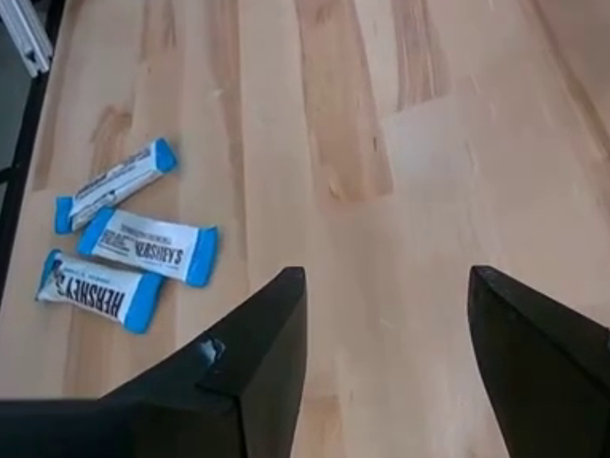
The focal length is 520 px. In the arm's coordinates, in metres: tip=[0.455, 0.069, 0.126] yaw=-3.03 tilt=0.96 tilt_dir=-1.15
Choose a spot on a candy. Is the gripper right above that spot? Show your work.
Candy: pixel (157, 246)
Going straight down, the gripper lands at: (503, 397)
Offset right in the picture ≈ -0.175 m
Offset up in the picture ≈ 0.088 m
Picture right, in the arm's axes = (cos(yaw), sin(yaw)) = (cos(-3.03), sin(-3.03)) = (-0.994, -0.111)
Picture up, in the arm's axes = (-sin(yaw), cos(yaw)) = (0.111, -0.994)
Move = offset right · picture right + offset up · picture up = -0.175 · (-0.994, -0.111) + 0.088 · (0.111, -0.994) = (0.184, -0.068) m
Goal = tip + move = (0.455, 0.069) + (0.184, -0.068) = (0.639, 0.001) m
Distance to move = √(0.184² + (-0.068)²) = 0.196 m
Lined up (within 0.02 m)? 0.196 ≥ 0.02, so no
